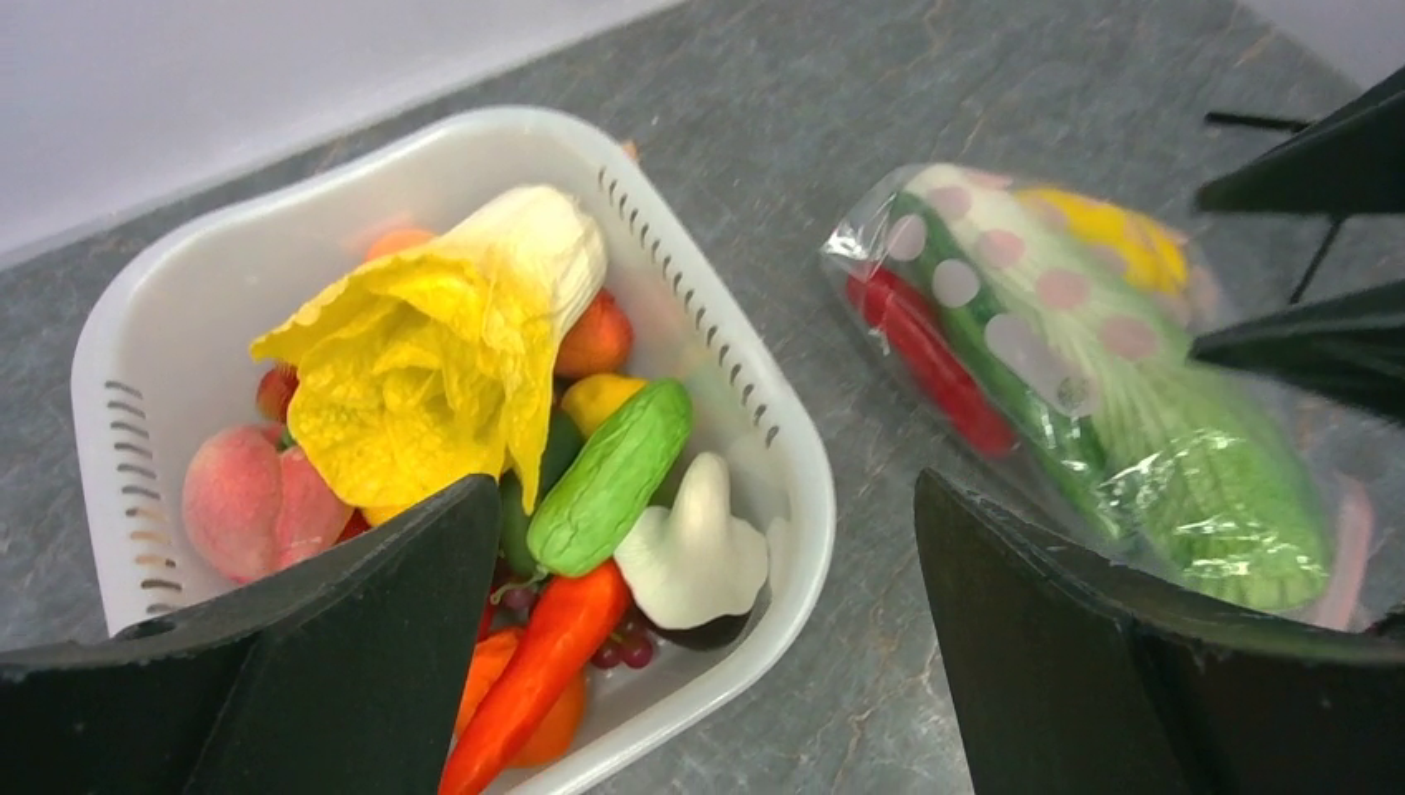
After img = np.fliplr(img), which side of the orange pepper at pixel x=554, y=736 is the red pepper at pixel x=885, y=298 on, left or right?
Answer: left
Which side edge of the image is the red pepper at pixel x=885, y=298 not nearer to than the cucumber at pixel x=597, y=501, right or left?
Answer: left
